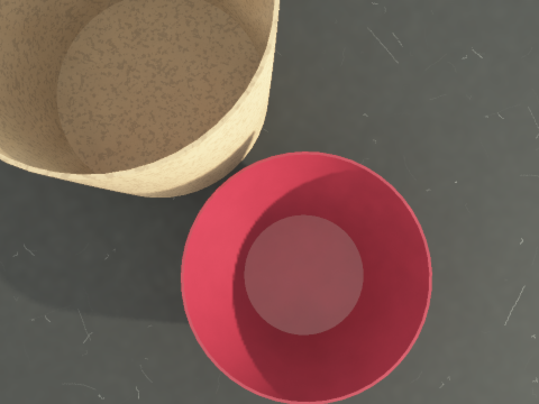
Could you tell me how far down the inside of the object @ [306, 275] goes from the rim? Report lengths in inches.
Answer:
2 inches
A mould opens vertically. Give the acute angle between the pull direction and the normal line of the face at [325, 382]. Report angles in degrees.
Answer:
66°
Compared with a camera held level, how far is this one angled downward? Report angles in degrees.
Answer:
83°
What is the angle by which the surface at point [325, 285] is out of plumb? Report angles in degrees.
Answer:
90°
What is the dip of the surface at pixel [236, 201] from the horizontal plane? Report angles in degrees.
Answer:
65°
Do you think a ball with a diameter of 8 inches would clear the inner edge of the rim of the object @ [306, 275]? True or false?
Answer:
false
